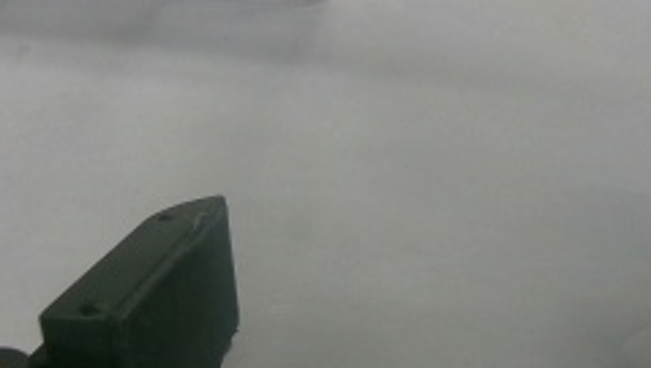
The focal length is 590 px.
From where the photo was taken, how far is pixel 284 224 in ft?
0.42

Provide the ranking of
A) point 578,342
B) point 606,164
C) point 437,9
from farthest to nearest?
1. point 437,9
2. point 606,164
3. point 578,342

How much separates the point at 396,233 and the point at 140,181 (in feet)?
0.19

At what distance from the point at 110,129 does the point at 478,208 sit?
0.09m

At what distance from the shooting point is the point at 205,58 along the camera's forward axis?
0.16 meters

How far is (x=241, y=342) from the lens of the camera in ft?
0.38

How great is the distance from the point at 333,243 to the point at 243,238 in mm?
19

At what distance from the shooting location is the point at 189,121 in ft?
0.48

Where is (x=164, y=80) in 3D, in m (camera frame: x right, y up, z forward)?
(-0.038, 0.025, 0.154)

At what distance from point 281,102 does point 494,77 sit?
52 millimetres

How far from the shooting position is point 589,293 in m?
0.11

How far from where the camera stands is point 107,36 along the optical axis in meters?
0.16

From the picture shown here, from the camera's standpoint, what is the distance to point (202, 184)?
0.448 feet

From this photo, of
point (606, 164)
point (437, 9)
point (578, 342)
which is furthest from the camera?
point (437, 9)

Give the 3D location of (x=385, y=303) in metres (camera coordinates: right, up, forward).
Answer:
(0.012, -0.024, 0.116)

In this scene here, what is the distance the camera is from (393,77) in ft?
0.48

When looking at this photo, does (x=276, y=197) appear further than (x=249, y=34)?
No

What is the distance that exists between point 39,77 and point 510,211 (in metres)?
0.12

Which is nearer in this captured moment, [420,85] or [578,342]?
[578,342]

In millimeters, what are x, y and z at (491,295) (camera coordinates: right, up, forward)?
(33, -22, 114)

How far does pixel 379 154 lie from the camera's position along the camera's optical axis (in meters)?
0.14

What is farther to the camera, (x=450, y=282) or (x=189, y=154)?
(x=189, y=154)

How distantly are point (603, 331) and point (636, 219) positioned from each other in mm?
28
